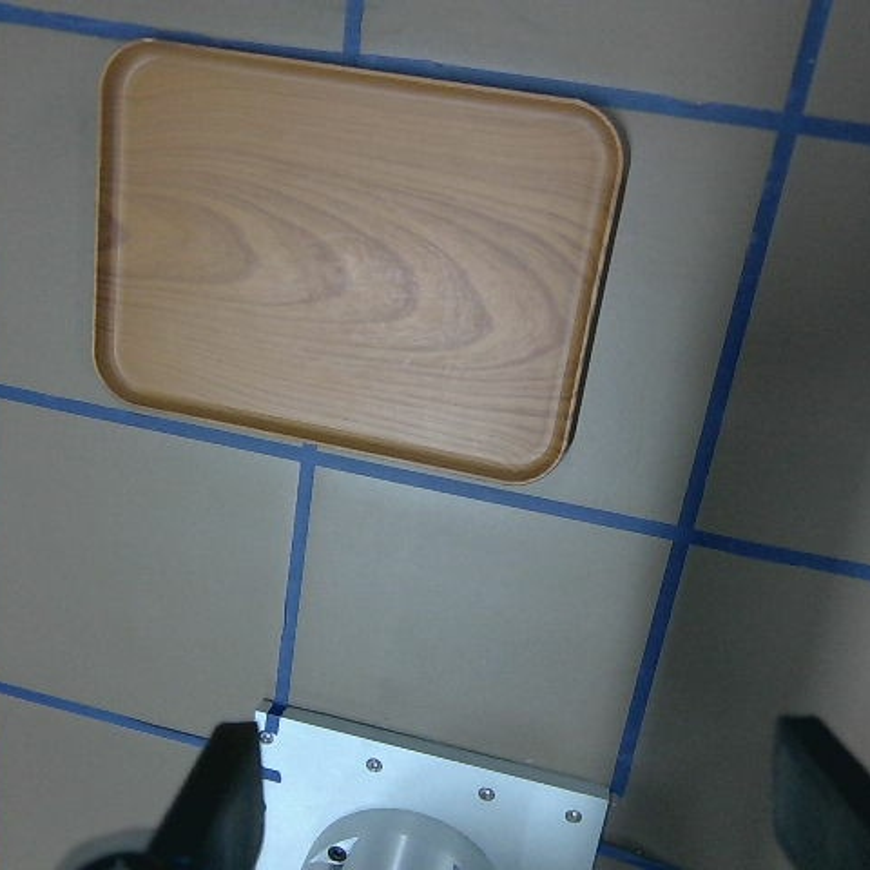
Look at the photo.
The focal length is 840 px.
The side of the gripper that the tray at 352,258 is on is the left.
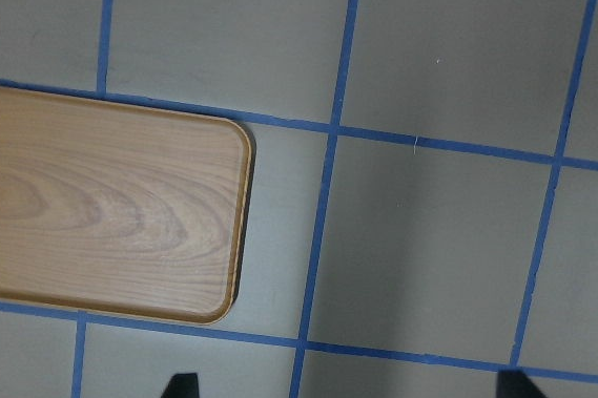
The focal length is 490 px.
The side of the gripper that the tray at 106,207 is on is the left.
